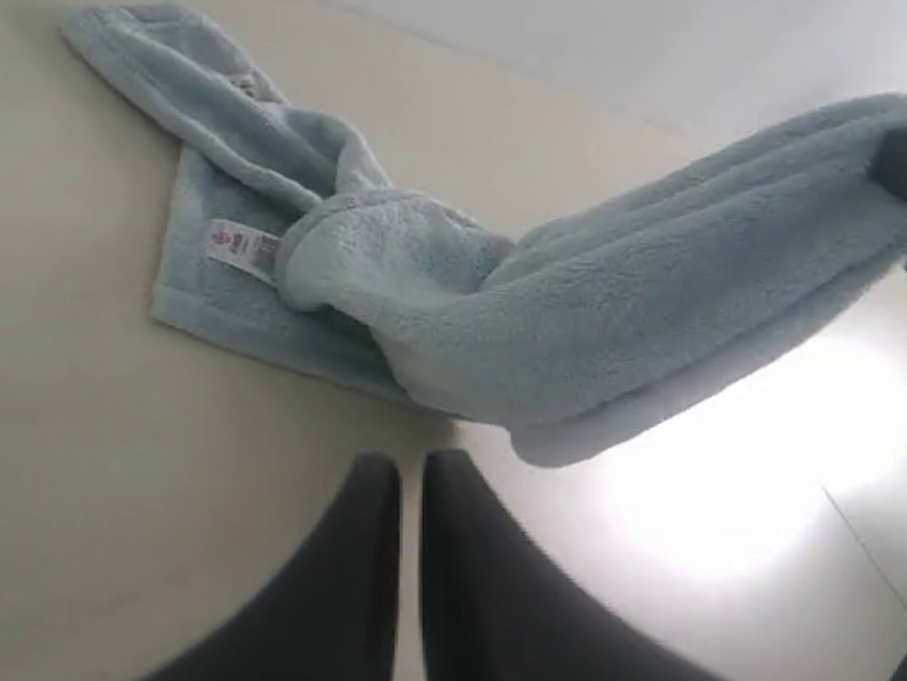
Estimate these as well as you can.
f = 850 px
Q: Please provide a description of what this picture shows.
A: A soft, light blue-grey cloth lies partly crumpled on a pale surface, with one portion raised towards the right edge, while dark gripper fingers appear at the bottom.
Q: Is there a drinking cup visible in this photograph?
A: No, there is not.
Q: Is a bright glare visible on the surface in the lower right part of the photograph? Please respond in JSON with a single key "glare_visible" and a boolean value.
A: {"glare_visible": true}
Q: Looking at this frame, how far are the fingertips from the point at pixel (x=553, y=315)?
A: About 27.9 centimeters
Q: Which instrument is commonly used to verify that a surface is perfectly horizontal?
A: A spirit level.
